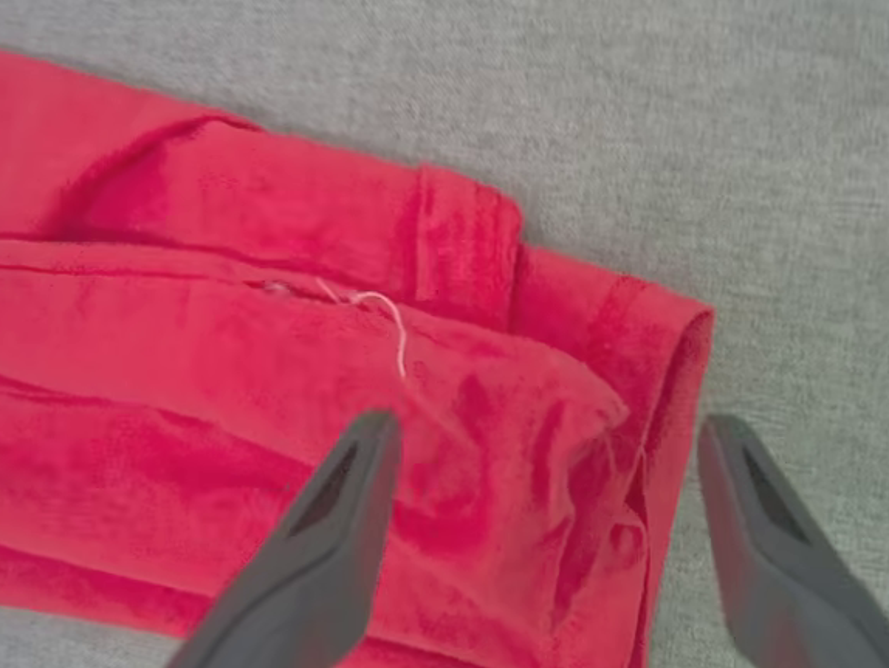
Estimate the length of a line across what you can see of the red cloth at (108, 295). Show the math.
Physical size ≈ 12.7 cm
Edges: (26, 608), (162, 96)
Apparent size = √((162 - 26)² + (608 - 96)²) = 530 px
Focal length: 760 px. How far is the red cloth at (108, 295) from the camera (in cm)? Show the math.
Distance from the camera = focal length × physical size / apparent size = 760 × 12.7 / 530 = 18.2 cm
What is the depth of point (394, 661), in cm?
15.8
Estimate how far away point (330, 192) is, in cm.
15.8
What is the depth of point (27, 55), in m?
0.180
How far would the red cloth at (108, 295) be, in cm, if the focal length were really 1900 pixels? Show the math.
Distance from the camera = focal length × physical size / apparent size = 1900 × 12.7 / 530 = 45.5 cm
